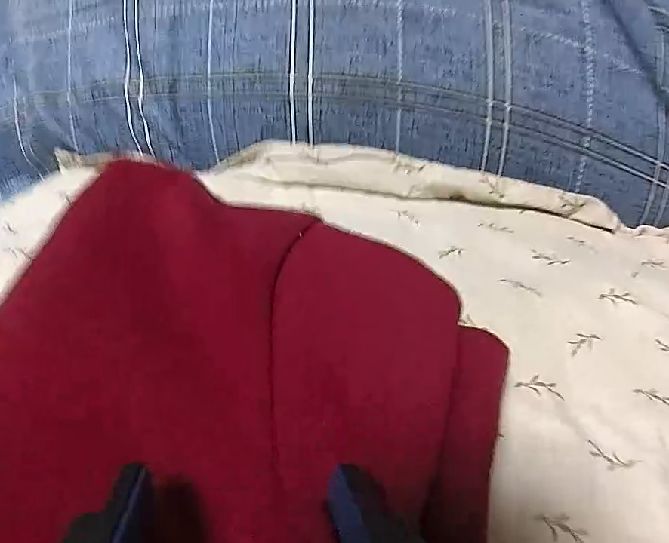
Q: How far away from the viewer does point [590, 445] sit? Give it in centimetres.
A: 17.4 centimetres.
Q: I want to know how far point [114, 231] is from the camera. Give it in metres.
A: 0.191 metres.
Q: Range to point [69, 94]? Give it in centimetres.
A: 37.1 centimetres.
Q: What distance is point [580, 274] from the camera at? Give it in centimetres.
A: 27.5 centimetres.
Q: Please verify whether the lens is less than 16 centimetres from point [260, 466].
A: Yes.
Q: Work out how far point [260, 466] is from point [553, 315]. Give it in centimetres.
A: 19.2 centimetres.
